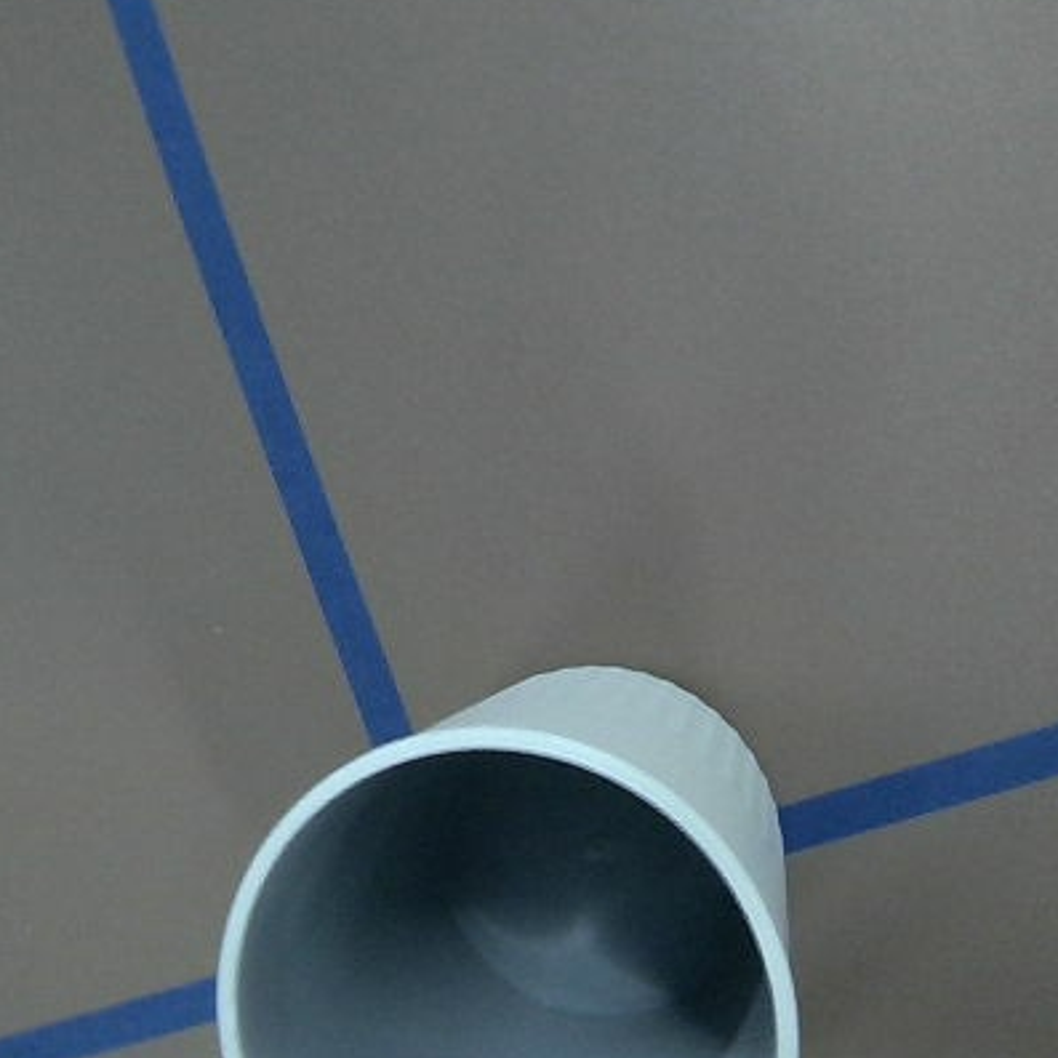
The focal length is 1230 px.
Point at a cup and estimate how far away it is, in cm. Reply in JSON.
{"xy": [505, 976], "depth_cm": 24.3}
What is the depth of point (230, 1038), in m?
0.172
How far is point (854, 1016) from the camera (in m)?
0.244
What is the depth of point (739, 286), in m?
0.242
